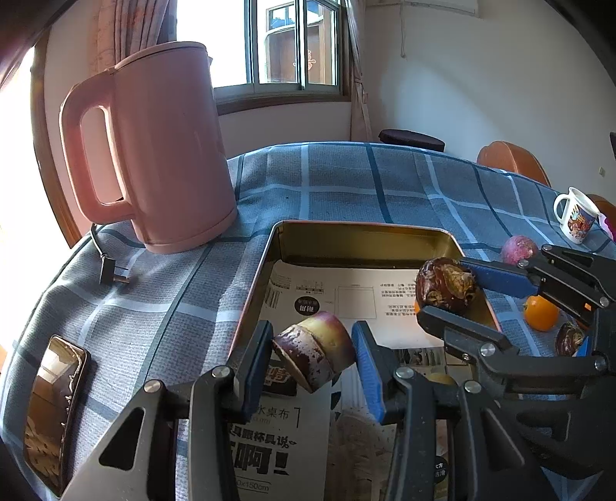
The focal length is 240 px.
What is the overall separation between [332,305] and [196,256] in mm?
149

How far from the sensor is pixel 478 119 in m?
1.56

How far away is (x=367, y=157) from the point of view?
333 millimetres

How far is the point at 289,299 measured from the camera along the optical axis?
181 mm

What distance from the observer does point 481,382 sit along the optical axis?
0.07 m

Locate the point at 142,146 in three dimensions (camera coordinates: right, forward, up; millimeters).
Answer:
(-161, 162, 114)

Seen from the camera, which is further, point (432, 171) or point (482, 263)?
point (432, 171)

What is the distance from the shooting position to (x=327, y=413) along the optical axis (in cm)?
11.6

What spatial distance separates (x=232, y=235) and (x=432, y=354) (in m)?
0.23

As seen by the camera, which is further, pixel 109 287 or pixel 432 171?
pixel 432 171

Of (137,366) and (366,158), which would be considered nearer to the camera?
(137,366)

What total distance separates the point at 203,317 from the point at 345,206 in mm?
217

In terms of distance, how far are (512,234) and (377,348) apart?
339 mm

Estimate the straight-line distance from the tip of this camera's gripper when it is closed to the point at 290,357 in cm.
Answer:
3.9

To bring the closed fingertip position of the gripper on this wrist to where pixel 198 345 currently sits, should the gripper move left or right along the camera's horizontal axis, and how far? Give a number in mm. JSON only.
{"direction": "left", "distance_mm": 78}

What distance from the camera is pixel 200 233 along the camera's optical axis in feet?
0.79

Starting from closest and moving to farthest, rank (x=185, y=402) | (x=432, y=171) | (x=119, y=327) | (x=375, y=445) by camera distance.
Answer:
(x=185, y=402) < (x=375, y=445) < (x=119, y=327) < (x=432, y=171)

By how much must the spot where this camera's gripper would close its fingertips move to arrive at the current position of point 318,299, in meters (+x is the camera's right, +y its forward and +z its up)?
(0.007, 0.053, 0.008)

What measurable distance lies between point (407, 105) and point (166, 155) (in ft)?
8.47

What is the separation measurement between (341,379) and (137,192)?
25.2 centimetres

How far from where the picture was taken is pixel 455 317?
0.327ft

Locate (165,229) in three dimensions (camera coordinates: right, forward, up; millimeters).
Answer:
(-157, 220, 39)

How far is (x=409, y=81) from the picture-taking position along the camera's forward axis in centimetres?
170.6

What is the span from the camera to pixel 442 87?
1566 mm

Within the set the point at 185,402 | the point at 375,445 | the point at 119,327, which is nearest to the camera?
the point at 185,402

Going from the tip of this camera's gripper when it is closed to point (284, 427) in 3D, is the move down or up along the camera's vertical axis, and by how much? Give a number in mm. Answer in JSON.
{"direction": "down", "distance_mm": 54}

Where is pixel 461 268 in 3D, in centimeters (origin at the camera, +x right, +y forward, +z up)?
(8.8, 11.8, -0.2)
